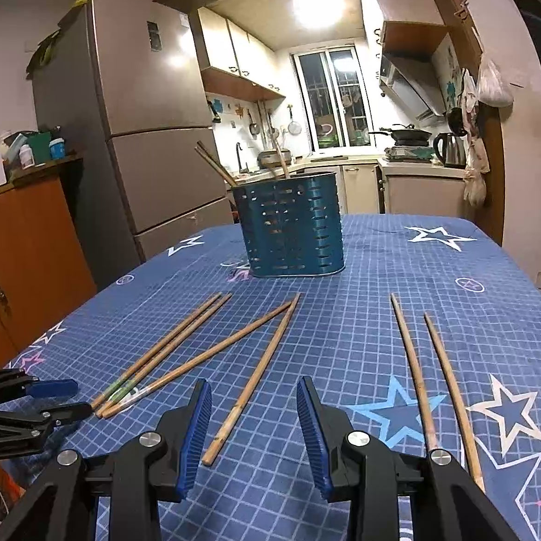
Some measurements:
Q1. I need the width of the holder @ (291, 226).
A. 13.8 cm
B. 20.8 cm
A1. A. 13.8 cm

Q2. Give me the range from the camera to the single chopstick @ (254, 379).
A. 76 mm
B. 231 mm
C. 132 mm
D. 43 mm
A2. B. 231 mm

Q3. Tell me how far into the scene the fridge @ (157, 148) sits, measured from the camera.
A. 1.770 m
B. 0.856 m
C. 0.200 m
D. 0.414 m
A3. B. 0.856 m

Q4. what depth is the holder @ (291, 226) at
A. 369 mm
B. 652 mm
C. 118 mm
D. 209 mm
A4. A. 369 mm

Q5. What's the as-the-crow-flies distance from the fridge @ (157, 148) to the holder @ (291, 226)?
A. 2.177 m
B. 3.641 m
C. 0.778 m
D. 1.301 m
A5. C. 0.778 m

